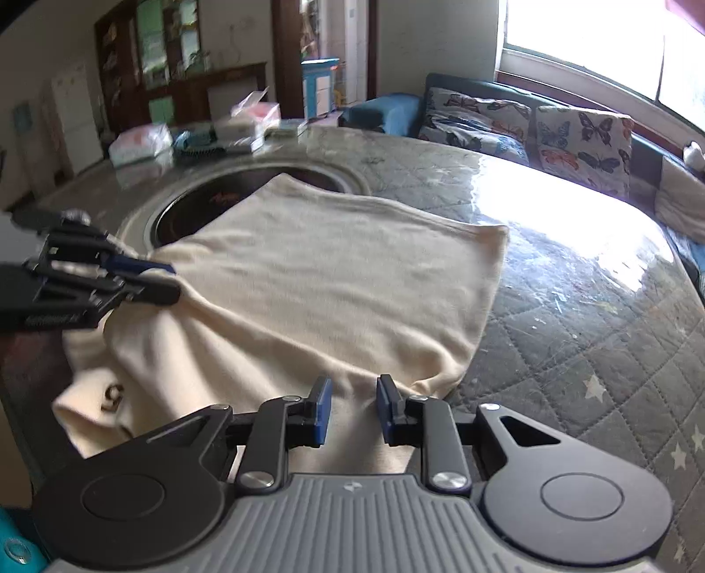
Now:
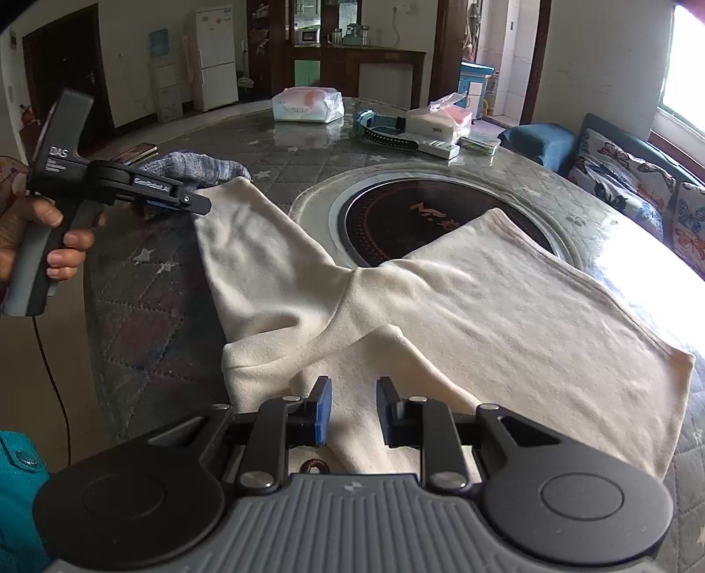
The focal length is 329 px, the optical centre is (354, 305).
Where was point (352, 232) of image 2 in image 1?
[160, 233]
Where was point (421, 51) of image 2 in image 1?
[261, 62]
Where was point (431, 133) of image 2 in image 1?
[237, 134]
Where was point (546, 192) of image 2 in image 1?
[345, 148]
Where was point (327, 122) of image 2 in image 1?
[156, 155]
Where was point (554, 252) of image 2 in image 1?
[341, 191]
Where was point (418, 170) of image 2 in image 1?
[224, 169]
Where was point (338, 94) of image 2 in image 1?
[163, 126]
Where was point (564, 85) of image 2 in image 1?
[401, 54]
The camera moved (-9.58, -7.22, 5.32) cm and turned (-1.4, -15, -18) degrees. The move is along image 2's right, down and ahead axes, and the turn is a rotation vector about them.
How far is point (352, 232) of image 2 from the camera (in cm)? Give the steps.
Same point in image 1: (160, 233)
Lens distortion: too large to triangulate
Depth by eye ≈ 31.4 cm
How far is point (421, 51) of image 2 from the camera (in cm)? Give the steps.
Same point in image 1: (261, 62)
Lens distortion: too large to triangulate
Depth by eye ≈ 198.1 cm
